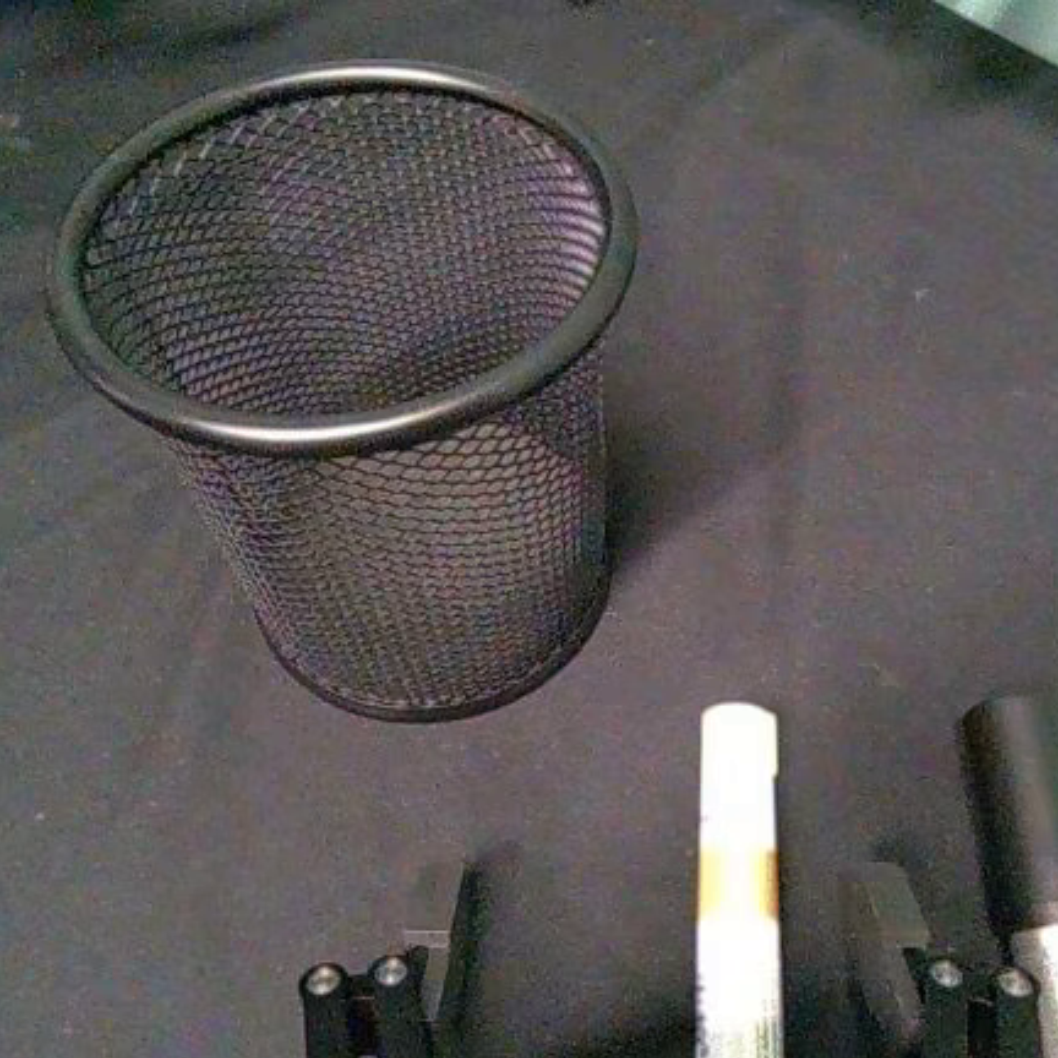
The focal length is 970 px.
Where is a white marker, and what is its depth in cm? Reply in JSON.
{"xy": [740, 833], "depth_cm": 18.0}
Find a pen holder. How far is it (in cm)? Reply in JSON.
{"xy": [329, 434], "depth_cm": 12.5}
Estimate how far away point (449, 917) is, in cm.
14.7
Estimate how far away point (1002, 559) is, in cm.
23.0
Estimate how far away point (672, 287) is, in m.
0.28
